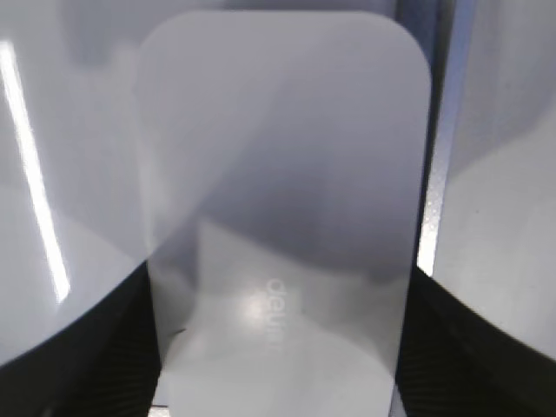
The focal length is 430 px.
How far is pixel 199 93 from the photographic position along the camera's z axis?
0.288 ft

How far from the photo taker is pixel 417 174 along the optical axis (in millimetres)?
94

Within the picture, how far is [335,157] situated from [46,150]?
0.091m

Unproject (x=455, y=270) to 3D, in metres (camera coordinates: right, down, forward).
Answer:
(0.059, 0.026, 0.143)

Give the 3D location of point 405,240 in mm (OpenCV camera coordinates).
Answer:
(29, 11, 99)

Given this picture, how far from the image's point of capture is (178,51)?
0.283ft

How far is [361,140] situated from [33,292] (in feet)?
0.426

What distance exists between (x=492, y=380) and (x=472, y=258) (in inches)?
3.26

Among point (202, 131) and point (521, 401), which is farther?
point (202, 131)

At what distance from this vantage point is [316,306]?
10.5 cm

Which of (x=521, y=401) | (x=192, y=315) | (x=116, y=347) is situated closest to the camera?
(x=521, y=401)

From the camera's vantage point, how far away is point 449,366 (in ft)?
0.255

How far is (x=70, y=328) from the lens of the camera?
8.2cm

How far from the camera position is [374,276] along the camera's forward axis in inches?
3.99

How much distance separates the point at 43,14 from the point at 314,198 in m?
0.088

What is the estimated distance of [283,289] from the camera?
0.341ft

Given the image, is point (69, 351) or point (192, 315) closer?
point (69, 351)
